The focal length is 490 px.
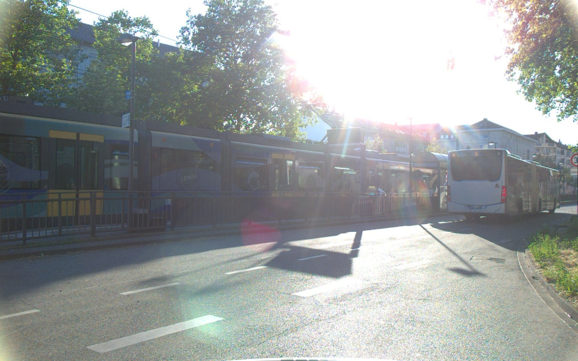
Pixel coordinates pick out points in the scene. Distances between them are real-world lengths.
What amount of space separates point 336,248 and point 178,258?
374cm

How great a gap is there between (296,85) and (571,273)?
32.6 m

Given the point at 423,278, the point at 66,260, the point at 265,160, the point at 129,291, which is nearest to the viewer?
the point at 129,291

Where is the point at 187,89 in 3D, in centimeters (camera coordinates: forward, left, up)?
(3705, 814, 638)

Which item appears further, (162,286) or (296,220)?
(296,220)

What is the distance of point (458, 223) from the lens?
19.8m

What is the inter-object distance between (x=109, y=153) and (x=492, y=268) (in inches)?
402

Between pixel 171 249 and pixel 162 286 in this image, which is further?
pixel 171 249

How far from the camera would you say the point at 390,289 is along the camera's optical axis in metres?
7.00

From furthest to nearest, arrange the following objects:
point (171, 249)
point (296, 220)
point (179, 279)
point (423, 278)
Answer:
point (296, 220), point (171, 249), point (423, 278), point (179, 279)

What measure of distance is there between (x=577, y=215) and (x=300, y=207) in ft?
26.8

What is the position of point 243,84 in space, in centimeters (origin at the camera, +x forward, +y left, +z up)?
(3851, 395, 700)

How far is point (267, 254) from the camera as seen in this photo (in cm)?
1008

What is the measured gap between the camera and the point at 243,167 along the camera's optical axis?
710 inches

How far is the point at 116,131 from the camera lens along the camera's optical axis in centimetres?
1386

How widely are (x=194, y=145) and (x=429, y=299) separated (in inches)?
441

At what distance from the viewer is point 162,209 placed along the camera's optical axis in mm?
15119

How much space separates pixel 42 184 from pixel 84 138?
1603 millimetres

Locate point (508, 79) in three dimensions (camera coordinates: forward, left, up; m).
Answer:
(23.24, -10.26, 4.48)

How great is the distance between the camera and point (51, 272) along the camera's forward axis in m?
7.72

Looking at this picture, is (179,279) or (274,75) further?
(274,75)

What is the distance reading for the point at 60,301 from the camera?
20.0 ft

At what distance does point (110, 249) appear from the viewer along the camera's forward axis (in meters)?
10.0
